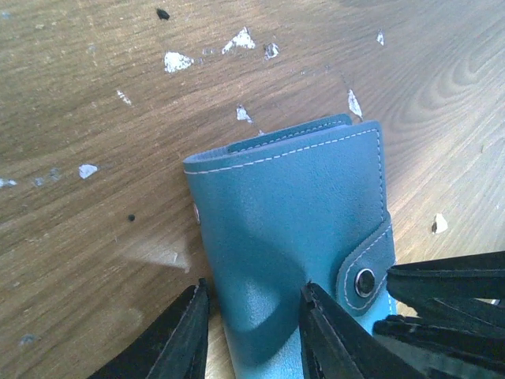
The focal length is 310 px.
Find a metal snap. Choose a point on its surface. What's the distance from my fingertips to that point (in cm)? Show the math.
Where the fingertips would meet: at (253, 303), depth: about 9.5 cm
Metal snap: at (365, 278), depth: about 10.6 cm
Ahead = object depth - fingertip depth = 10.6 - 9.5 = 1.1 cm
Right of the fingertips: about 3.9 cm
Down from the fingertips: about -0.5 cm
Distance = sqrt(ahead^2 + right^2 + down^2) = sqrt(1.1^2 + 3.9^2 + (-0.5)^2) = 4.1 cm
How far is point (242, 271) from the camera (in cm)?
8.4
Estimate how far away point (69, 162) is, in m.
0.075
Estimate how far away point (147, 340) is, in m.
0.063
